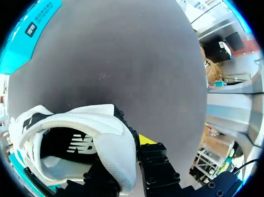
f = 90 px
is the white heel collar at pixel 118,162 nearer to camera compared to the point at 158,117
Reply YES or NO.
YES
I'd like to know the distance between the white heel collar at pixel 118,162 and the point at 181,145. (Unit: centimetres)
around 26.0 cm
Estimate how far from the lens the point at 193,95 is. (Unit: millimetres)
around 226 mm
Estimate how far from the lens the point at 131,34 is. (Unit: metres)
around 0.187 m
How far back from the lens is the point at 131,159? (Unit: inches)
around 2.6 in
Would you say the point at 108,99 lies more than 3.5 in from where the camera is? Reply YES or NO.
YES
